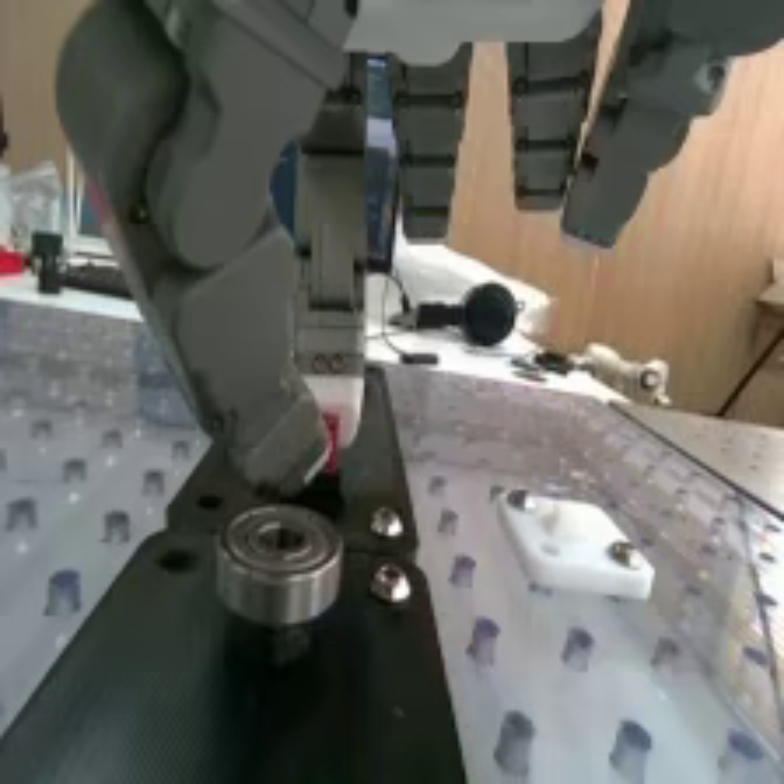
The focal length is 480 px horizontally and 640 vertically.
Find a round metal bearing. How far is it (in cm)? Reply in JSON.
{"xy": [281, 565], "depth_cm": 8.7}
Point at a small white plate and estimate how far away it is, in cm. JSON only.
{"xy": [568, 544], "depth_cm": 15.2}
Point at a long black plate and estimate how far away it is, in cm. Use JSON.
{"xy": [358, 708], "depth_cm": 8.2}
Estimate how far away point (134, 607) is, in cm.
9.3
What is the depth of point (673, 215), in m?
2.666
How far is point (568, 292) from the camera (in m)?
2.652
